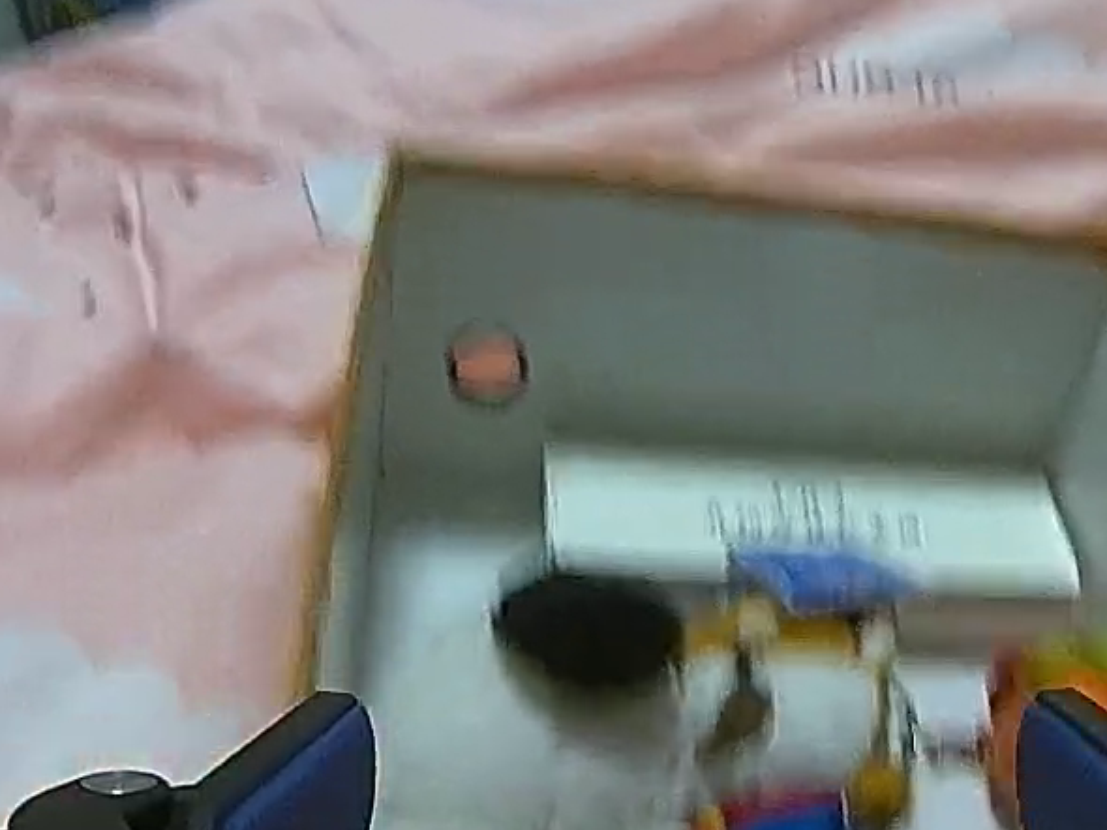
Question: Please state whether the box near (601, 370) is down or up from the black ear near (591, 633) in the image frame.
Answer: up

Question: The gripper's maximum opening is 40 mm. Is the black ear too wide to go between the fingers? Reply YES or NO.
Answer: NO.

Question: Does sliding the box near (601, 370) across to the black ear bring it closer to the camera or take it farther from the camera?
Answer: closer

